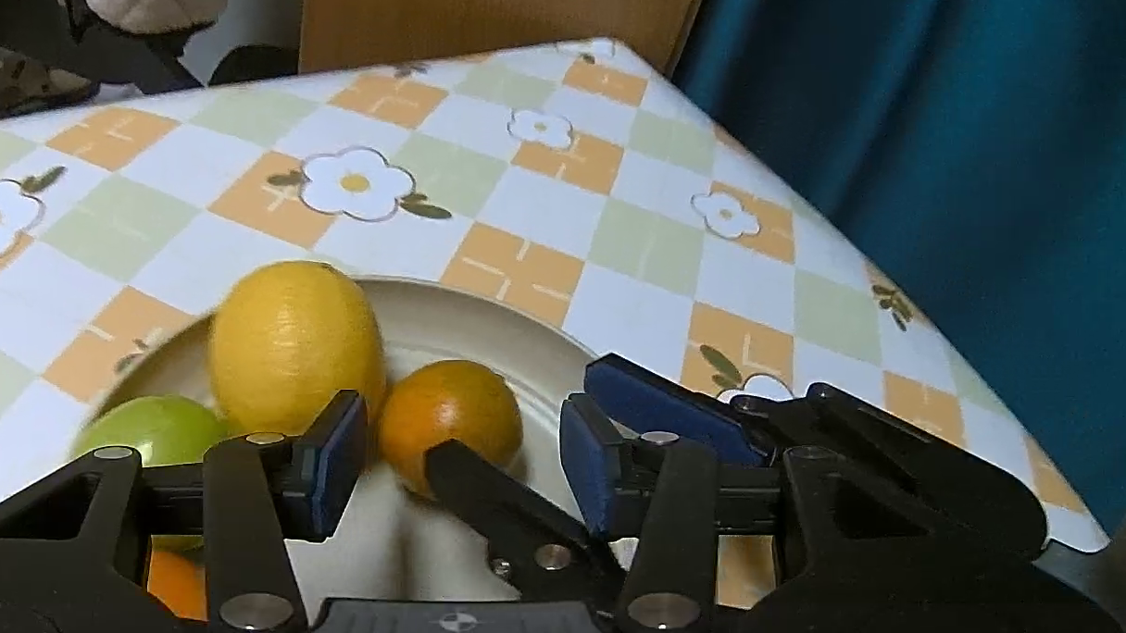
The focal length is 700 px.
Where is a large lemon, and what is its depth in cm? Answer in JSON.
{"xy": [293, 335], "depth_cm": 18.9}
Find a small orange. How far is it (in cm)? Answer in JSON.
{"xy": [453, 397], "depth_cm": 19.7}
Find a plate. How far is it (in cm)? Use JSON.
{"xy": [395, 548], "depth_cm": 19.9}
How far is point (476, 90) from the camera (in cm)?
41.8
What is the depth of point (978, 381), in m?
0.307
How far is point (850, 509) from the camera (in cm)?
8.0
